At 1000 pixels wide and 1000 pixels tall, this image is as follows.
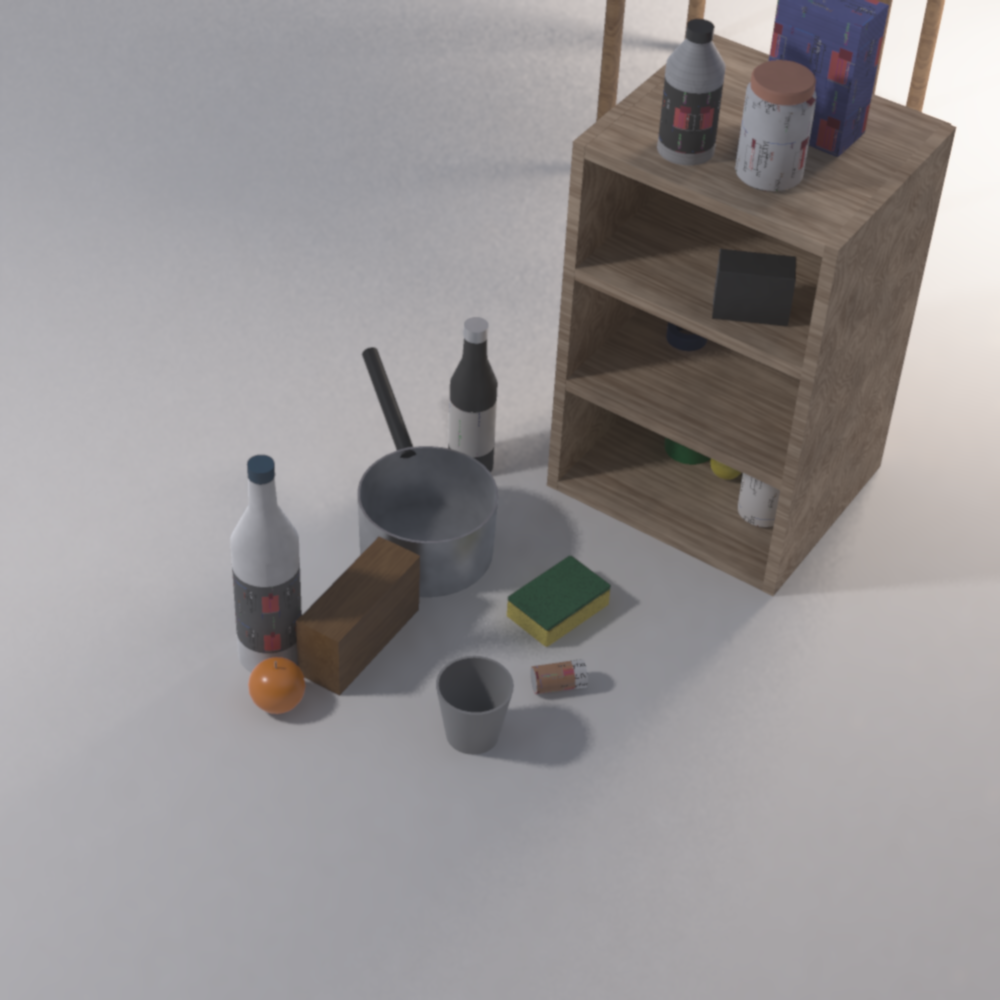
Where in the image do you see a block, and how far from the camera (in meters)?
[358, 615], 2.387 meters

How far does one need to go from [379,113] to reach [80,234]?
53.7 cm

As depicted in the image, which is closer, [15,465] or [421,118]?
[15,465]

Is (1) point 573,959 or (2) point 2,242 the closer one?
(1) point 573,959

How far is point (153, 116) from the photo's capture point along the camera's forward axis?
3.259m

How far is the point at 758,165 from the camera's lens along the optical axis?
7.378ft

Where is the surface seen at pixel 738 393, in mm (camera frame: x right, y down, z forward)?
(289, -129, 2551)

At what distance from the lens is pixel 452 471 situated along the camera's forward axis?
261.1 centimetres

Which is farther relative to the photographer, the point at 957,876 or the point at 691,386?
the point at 691,386

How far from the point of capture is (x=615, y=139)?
7.661ft

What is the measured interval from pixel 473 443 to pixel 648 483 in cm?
23.0

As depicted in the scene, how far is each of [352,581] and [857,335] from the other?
64.3 centimetres

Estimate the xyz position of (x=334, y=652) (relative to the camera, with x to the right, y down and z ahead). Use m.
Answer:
(-0.187, 0.172, 2.373)

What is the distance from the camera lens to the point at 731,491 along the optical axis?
8.769ft

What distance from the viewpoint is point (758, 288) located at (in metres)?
2.344

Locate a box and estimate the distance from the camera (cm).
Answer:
(833, 61), 225.8 cm

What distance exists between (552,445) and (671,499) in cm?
16.6

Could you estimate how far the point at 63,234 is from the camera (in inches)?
119.35

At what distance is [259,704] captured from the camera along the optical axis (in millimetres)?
2371
